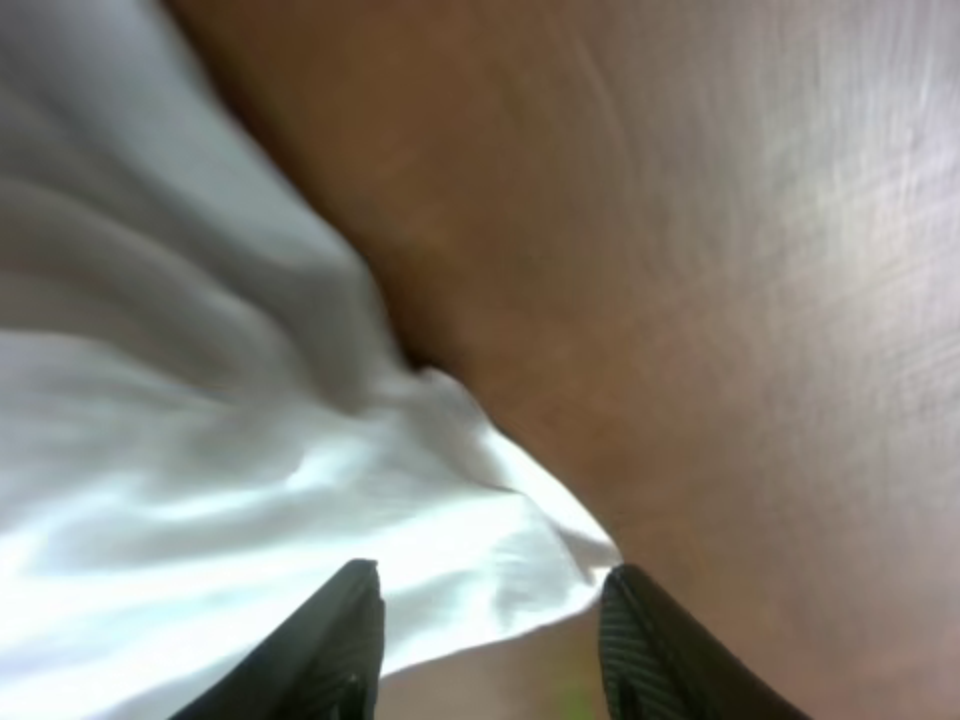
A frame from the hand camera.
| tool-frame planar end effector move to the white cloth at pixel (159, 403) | left: 5.5 centimeters and up: 2.0 centimeters |
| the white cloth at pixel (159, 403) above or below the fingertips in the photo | above |
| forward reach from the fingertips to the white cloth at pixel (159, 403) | 2.2 centimeters |
